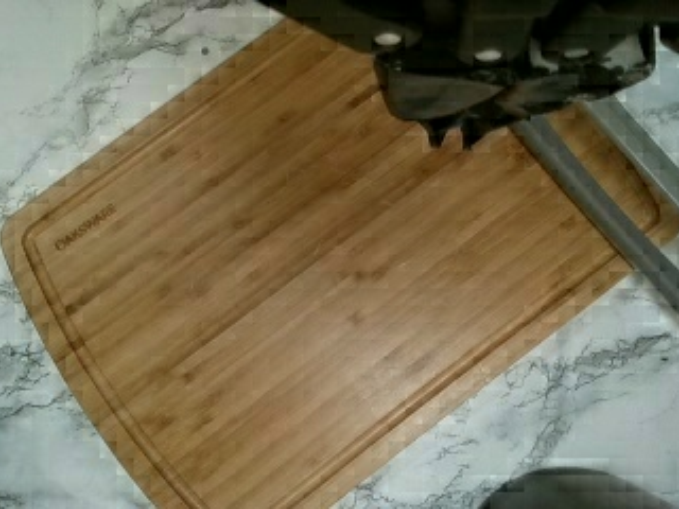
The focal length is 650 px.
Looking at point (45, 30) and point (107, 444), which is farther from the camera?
point (45, 30)

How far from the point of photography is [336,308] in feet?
1.476

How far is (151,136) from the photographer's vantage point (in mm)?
468

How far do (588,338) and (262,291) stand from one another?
0.230 metres

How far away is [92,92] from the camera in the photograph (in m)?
0.474

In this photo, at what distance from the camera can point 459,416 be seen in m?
0.456

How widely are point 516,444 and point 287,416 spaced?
0.519 ft

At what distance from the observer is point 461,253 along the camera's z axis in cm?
45.2

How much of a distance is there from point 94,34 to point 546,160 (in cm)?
33.7

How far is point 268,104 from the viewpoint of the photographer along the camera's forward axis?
46.9 centimetres

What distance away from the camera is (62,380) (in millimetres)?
448

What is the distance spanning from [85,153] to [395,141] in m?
0.221

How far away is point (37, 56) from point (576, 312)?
0.424 m

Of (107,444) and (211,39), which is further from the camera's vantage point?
(211,39)

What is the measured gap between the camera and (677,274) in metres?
0.428

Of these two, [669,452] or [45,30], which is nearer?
[669,452]

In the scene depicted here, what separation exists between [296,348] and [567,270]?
0.632ft

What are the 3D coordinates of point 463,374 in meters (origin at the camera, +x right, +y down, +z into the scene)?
(0.083, 0.081, 0.441)

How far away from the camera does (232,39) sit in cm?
47.5

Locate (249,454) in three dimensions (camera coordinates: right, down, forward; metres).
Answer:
(-0.060, 0.134, 0.440)

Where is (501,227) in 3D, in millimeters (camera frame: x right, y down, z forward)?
(112, -18, 453)
